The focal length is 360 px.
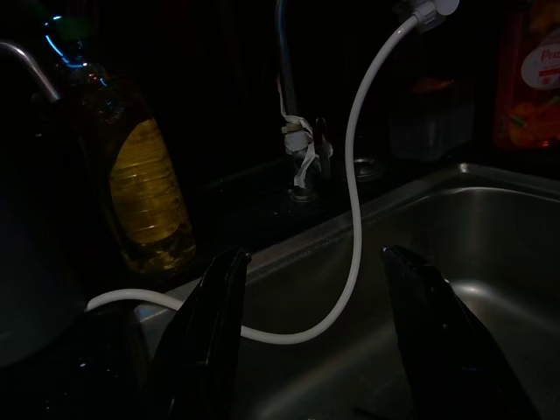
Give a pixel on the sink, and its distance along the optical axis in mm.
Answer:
(491,237), 495 mm

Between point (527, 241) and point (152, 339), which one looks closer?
point (152, 339)

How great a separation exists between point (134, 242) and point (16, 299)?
0.12 meters

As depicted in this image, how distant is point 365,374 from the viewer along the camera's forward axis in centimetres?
46.2

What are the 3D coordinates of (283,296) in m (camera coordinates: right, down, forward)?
(0.000, 0.108, 0.426)

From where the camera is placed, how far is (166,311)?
36.2cm

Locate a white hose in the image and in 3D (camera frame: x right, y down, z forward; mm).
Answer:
(357, 220), at (93, 17, 442)

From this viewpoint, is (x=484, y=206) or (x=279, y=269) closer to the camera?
(x=279, y=269)

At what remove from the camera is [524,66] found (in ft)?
1.51

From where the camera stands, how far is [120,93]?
0.32 meters

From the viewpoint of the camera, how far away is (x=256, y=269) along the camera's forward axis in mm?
410

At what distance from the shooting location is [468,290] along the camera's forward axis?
1.732 ft

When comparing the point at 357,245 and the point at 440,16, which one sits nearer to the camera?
the point at 440,16

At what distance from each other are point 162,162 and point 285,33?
7.70 inches

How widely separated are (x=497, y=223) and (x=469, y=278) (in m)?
0.10

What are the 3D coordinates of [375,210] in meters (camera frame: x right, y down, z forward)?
(0.126, 0.005, 0.479)

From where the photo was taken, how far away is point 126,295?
1.140ft

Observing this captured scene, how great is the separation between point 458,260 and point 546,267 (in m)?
0.11

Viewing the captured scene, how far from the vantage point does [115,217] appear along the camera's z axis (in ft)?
1.20
